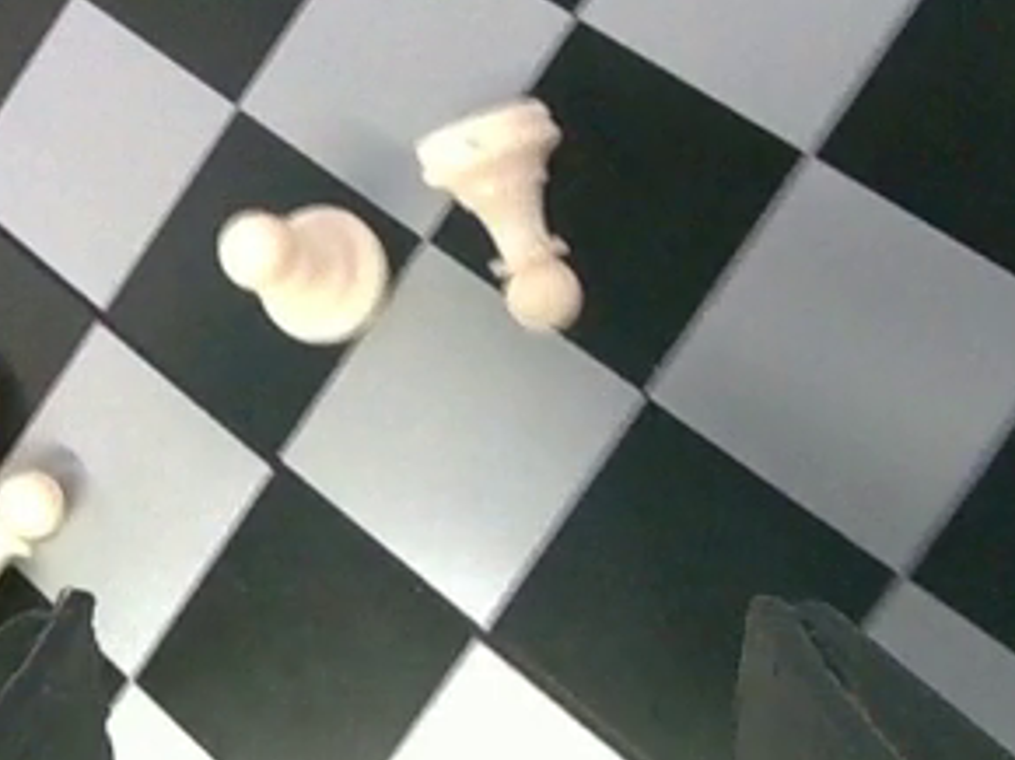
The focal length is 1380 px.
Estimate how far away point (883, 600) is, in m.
0.138
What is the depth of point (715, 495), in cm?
14.5
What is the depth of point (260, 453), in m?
0.165
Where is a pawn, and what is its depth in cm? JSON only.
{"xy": [313, 267], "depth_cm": 15.4}
